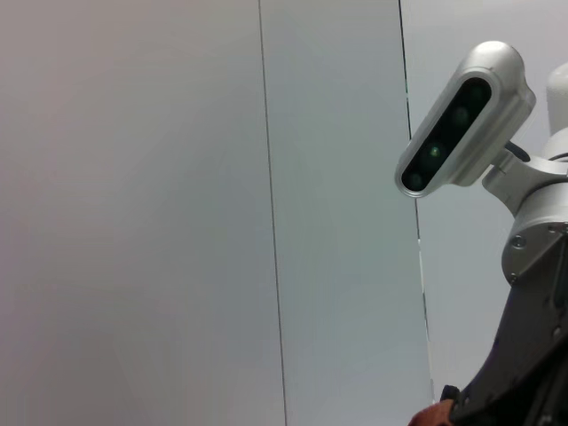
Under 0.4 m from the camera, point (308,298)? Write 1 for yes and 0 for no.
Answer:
0
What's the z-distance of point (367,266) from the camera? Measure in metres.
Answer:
0.786 m
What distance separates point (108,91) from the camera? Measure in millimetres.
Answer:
461 mm
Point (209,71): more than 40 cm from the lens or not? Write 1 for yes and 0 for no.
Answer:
1
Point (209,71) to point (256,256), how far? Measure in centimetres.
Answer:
20.3 cm
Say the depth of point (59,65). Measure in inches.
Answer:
16.8 in
